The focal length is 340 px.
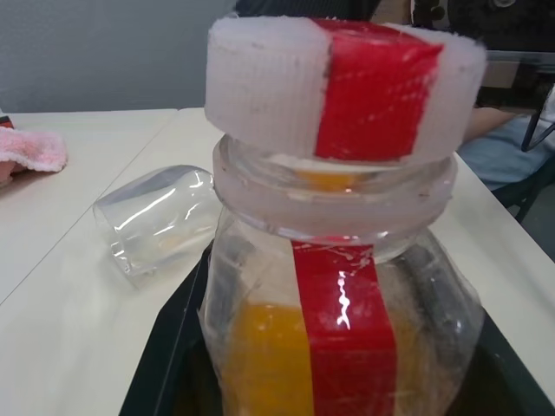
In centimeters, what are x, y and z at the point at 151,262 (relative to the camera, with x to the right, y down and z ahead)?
(-9.3, 3.8, 24.6)

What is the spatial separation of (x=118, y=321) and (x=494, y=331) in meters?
0.221

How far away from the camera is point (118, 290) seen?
0.804ft

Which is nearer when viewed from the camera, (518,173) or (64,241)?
(64,241)

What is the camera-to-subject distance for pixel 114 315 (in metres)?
0.227

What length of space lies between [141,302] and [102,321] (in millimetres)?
26

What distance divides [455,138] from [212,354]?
0.061m

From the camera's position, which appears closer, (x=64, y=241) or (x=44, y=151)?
(x=64, y=241)

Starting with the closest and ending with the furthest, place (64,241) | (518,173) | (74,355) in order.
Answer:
(74,355) < (64,241) < (518,173)

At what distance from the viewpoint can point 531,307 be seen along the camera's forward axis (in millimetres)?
219

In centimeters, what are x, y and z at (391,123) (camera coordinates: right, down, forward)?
(1.9, -1.5, 5.9)

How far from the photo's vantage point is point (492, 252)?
0.863 ft

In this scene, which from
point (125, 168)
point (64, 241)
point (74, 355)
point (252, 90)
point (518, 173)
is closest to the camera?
point (252, 90)

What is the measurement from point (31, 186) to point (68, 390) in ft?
0.982

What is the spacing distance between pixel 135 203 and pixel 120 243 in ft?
0.099

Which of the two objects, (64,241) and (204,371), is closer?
(204,371)

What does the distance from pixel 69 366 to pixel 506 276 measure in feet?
0.957

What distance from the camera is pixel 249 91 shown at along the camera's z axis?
0.061m

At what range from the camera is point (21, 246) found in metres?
0.295

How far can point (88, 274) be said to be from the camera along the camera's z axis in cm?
26.1

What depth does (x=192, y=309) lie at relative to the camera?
6.6cm

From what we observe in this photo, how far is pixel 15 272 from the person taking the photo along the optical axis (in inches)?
10.51

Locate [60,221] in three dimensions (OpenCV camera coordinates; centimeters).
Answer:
(-21.1, 1.2, 32.5)
